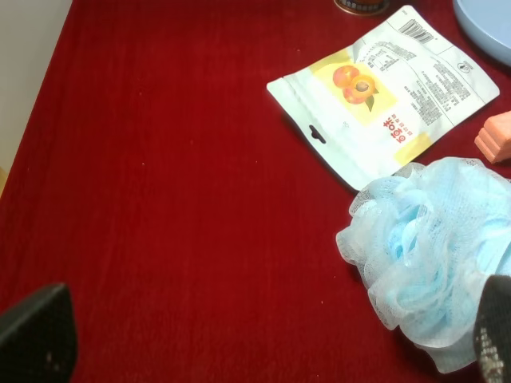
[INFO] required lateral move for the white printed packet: Right
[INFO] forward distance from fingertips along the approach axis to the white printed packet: 346 millimeters
